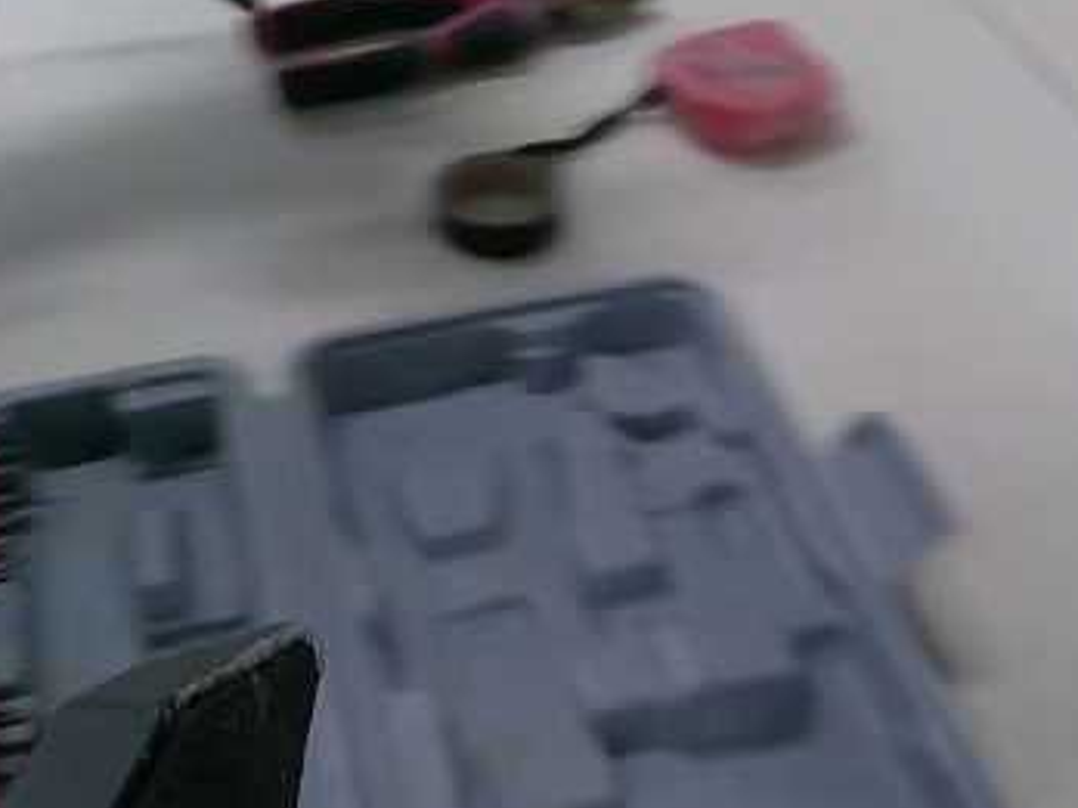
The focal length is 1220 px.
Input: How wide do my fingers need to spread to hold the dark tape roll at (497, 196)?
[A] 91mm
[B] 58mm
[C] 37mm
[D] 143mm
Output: C
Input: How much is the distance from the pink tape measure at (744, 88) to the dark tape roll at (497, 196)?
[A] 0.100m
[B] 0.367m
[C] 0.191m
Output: A
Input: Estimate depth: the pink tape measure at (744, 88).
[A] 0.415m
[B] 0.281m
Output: A
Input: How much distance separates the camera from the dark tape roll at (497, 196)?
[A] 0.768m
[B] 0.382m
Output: B
